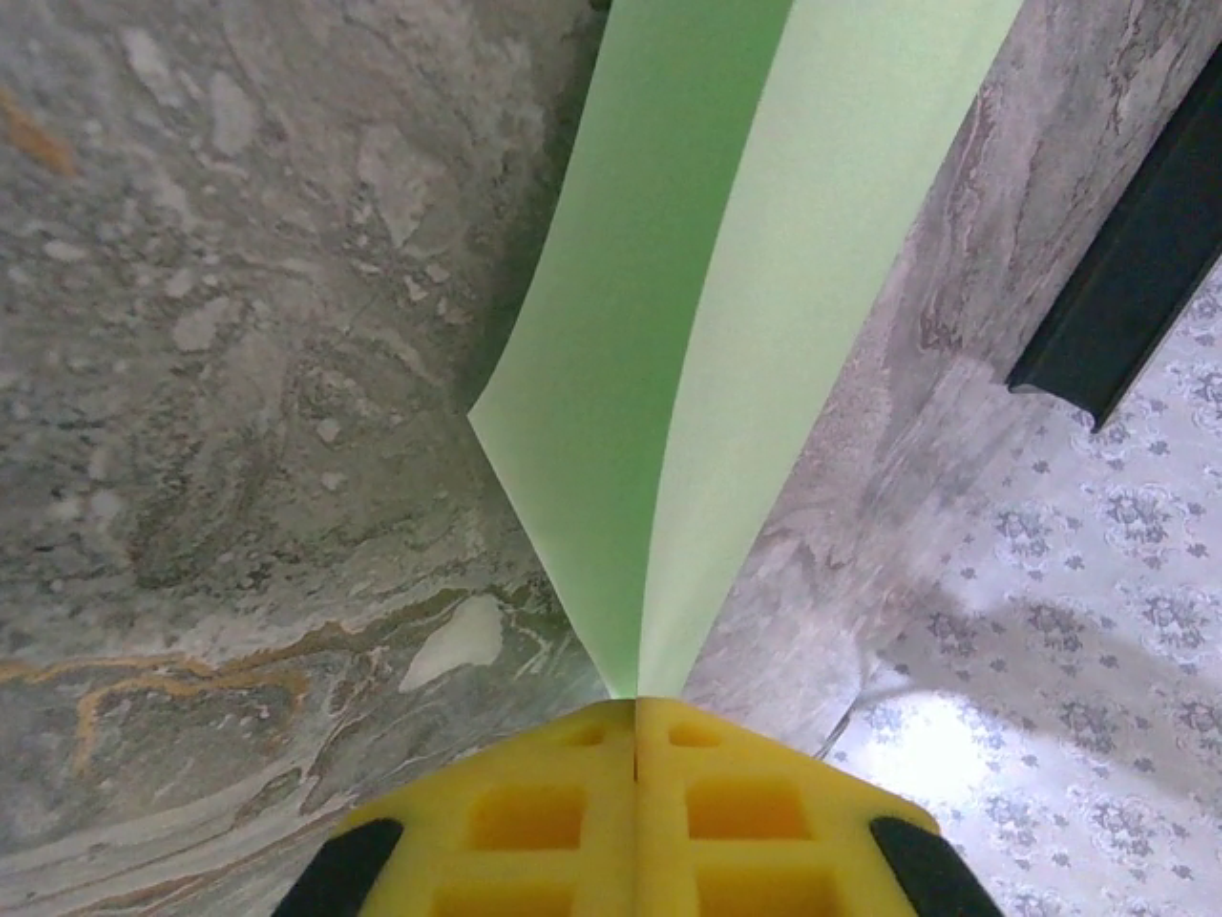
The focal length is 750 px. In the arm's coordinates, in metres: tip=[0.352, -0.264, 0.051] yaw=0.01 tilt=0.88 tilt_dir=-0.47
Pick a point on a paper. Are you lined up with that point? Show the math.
Paper: at (766, 138)
Going straight down, the gripper lands at: (454, 580)
Error right in the picture ≈ 0.032 m
Error up in the picture ≈ 0.062 m
Picture right, in the arm's axes = (cos(yaw), sin(yaw)) = (cos(0.01), sin(0.01)) = (1.000, 0.010)
Picture up, in the arm's axes = (-sin(yaw), cos(yaw)) = (-0.010, 1.000)
Move = error right · picture right + error up · picture up = 0.032 · (1.000, 0.010) + 0.062 · (-0.010, 1.000) = (0.031, 0.062) m
Goal = tip + move = (0.352, -0.264) + (0.031, 0.062) = (0.383, -0.202) m
Length of the move = √(0.031² + 0.062²) = 0.069 m
Lined up (within 0.02 m)? 0.069 ≥ 0.02, so no
